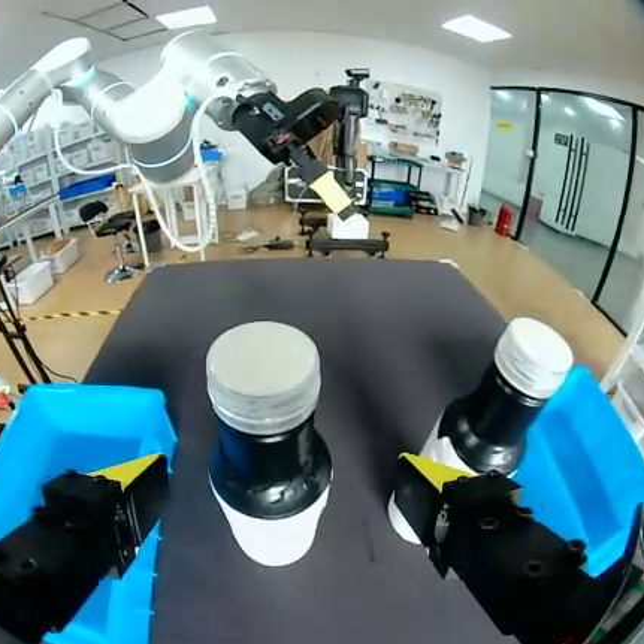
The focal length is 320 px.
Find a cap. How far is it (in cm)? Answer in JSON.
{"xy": [262, 362], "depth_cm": 10.1}
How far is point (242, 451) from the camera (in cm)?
11.2
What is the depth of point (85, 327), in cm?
170.3
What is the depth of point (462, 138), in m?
3.339
